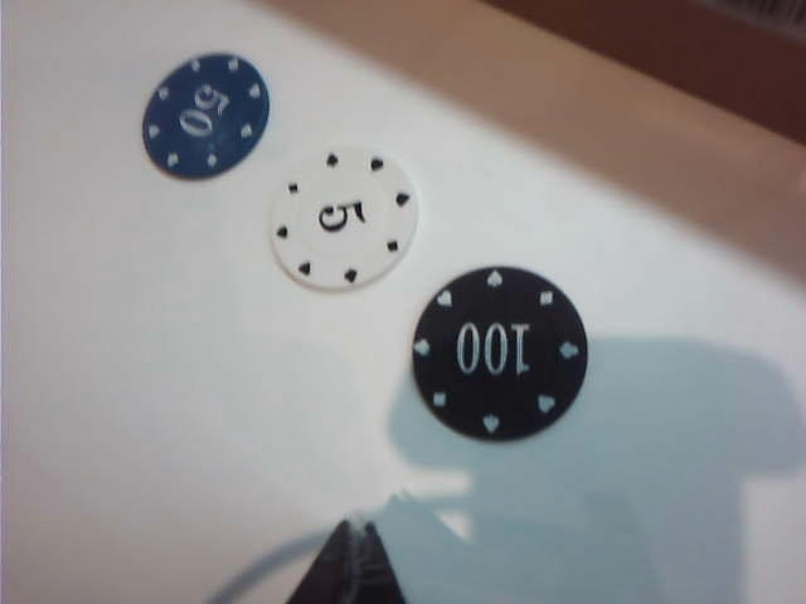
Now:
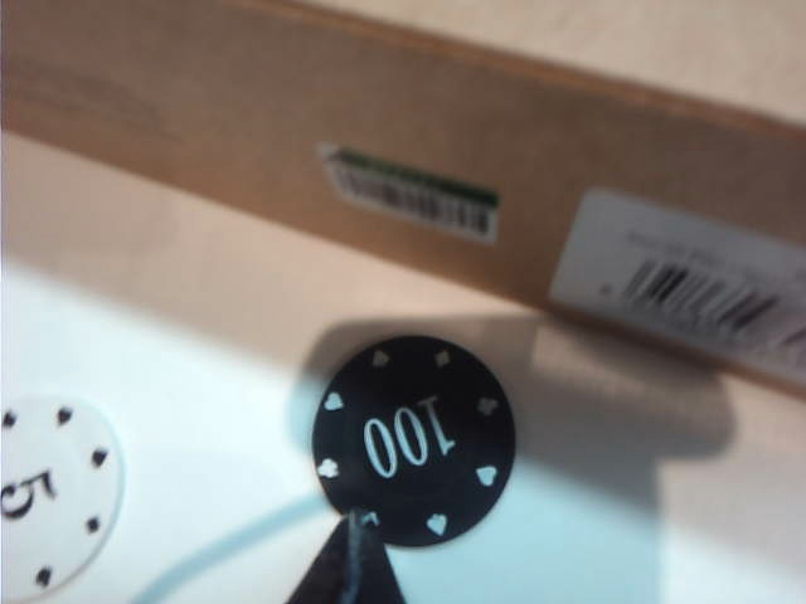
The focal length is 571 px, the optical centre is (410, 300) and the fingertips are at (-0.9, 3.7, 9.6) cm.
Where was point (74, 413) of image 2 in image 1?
[384, 164]
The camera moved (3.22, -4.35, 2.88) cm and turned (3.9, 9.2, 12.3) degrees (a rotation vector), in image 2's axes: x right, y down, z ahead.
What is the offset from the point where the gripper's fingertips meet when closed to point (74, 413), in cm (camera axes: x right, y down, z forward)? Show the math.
Same point in image 1: (384, 164)
Lens distortion: small
Corrected for the turn = (384, 164) rotated by (-3.9, -9.2, -12.3) degrees = (267, 220)
Shift in x = 267 - 74 = 193 px
Pixels from centre = 267 - 410 = -143 px
Depth = (focal length * move right - pixels from centre * move ahead) / shift = (571 * 3.22 - (-143) * 2.88) / 193 = (1838.62 - (-411.84)) / 193 = 2250.46 / 193 = 11.7 cm
Right of the camera = (x - centre x) * depth / focal length = (74 - 410) * 11.7 / 571 = -6.9 cm
Down from the camera = (y - centre y) * depth / focal length = (413 - 300) * 11.7 / 571 = 2.3 cm
Offset = (right, down, depth) - fingertips = (-6.9, 2.3, 11.7) - (-0.9, 3.7, 9.6) = (-6.0, -1.4, 2.1) cm
Between the fingers? no
